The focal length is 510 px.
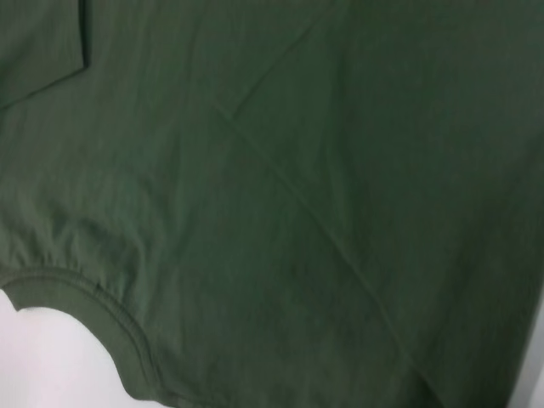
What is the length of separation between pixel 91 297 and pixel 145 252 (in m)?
0.055

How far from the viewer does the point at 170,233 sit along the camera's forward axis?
11.32 inches

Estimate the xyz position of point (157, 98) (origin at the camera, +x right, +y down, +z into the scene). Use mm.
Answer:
(-71, -64, 306)

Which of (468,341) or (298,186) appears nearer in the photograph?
(468,341)

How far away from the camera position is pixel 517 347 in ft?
0.610

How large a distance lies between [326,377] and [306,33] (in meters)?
0.159

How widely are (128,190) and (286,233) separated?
4.68 inches

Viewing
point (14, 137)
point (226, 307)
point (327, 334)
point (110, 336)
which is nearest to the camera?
point (327, 334)

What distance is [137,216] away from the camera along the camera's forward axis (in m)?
0.306

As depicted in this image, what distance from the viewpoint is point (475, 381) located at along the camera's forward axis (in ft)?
0.628

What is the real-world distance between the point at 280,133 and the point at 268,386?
0.119 meters

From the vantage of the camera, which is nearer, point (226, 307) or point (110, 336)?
point (226, 307)

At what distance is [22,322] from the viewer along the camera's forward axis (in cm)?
37.0

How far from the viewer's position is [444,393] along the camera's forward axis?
0.644 ft

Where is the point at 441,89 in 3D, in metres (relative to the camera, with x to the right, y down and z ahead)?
(0.066, -0.046, 0.207)

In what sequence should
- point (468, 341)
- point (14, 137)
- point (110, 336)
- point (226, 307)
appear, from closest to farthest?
point (468, 341) → point (226, 307) → point (110, 336) → point (14, 137)

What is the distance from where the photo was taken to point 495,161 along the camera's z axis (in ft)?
0.631

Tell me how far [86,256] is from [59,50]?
0.151m

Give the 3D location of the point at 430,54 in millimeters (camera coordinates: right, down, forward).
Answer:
(63, -61, 211)

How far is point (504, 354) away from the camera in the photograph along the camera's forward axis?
0.188 meters

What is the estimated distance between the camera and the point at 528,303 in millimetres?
184

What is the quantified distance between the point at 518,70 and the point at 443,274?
0.263 ft

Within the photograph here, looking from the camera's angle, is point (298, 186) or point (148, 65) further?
point (148, 65)
